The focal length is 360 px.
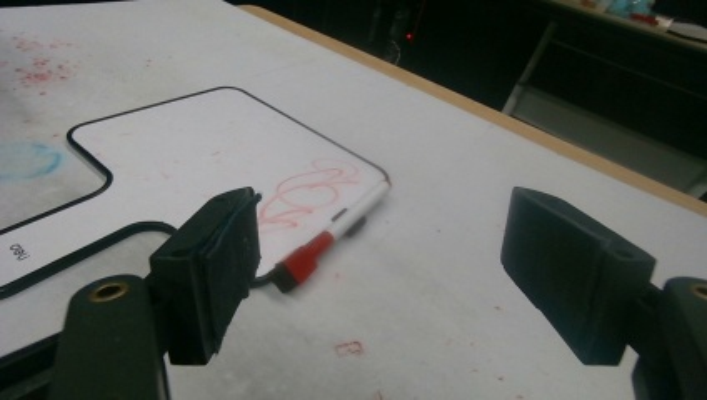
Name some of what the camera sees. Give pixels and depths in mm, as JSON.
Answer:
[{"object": "marker", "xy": [305, 257], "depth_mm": 212}, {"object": "red scribble", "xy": [307, 190], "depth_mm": 268}]

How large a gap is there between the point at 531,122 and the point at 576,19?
0.67m

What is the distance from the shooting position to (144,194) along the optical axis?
234 millimetres

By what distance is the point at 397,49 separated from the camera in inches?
77.14

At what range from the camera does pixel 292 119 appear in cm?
34.6

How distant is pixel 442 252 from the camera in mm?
253

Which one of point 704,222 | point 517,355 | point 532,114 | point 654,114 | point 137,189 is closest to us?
point 517,355

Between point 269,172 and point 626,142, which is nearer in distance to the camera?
point 269,172

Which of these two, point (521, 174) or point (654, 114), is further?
point (654, 114)

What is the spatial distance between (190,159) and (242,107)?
3.68 inches

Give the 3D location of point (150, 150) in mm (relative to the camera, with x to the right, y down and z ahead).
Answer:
(-150, -36, 268)

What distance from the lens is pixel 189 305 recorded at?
0.215 ft

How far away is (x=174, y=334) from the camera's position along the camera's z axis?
6.7 cm

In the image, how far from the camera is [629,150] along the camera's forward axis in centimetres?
143.2

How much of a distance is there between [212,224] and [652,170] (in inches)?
71.05

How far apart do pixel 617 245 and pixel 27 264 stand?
0.24 meters

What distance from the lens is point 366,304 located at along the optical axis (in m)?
0.21

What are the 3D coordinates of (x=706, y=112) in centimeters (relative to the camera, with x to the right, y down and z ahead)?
(123.3, -30.5, 126.0)
